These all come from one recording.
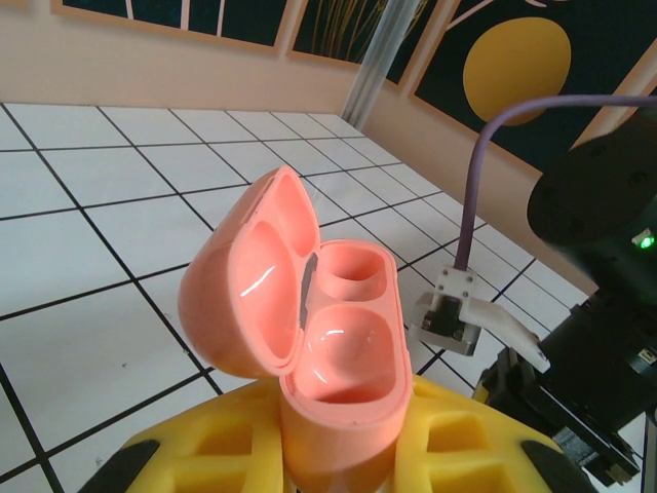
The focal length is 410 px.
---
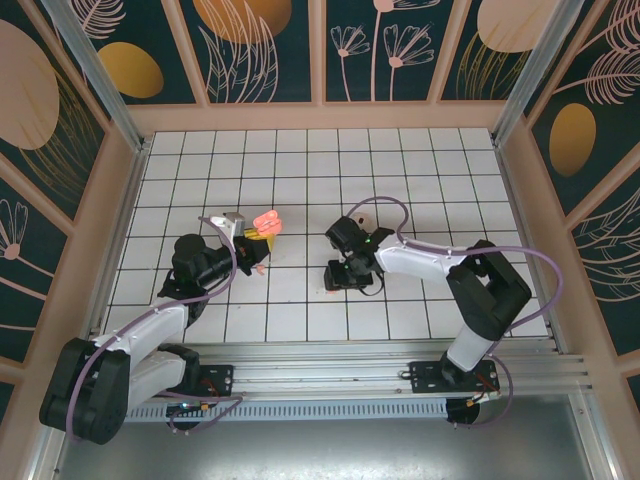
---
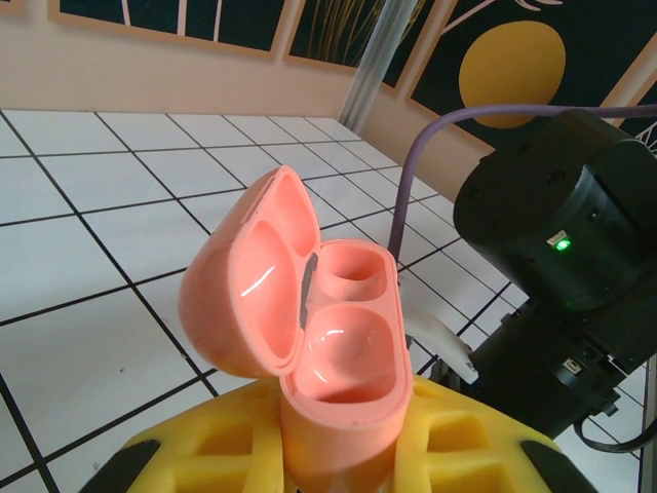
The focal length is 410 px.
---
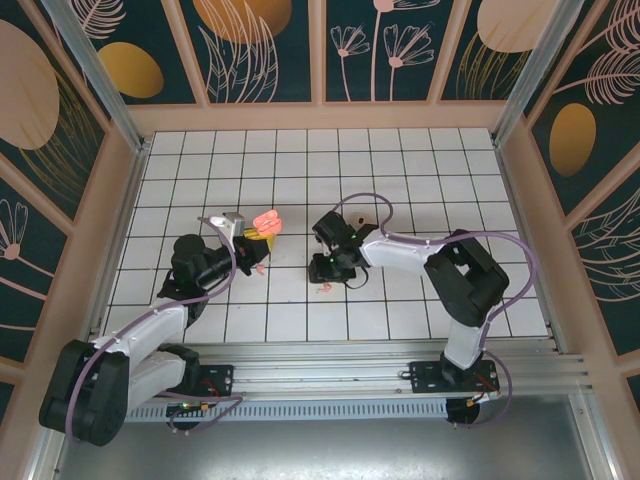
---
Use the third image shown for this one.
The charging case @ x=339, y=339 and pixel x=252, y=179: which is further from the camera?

pixel x=252, y=179

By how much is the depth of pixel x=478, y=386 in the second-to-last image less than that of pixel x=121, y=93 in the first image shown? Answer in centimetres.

32 cm

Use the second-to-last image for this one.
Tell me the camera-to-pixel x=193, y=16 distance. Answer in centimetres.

~54 cm

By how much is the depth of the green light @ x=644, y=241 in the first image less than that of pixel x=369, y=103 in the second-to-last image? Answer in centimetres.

73 cm

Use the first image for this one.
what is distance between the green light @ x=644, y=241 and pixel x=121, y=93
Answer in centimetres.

~58 cm

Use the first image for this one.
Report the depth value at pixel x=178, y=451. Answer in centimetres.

~6 cm

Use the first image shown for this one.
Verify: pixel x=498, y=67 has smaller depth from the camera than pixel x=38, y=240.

no

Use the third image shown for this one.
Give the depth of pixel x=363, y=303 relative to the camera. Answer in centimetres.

~8 cm

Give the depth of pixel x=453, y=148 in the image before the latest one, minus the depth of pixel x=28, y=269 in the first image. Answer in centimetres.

50 cm

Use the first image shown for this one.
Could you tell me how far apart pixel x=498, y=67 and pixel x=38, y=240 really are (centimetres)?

~74 cm

